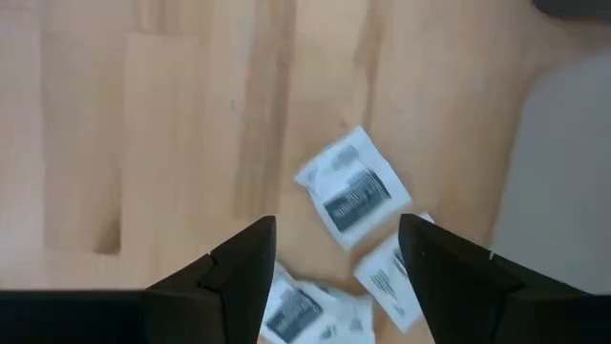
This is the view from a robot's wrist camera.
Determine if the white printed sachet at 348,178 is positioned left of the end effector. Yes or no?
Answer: No
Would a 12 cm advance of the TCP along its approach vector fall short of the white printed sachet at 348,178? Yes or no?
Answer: No
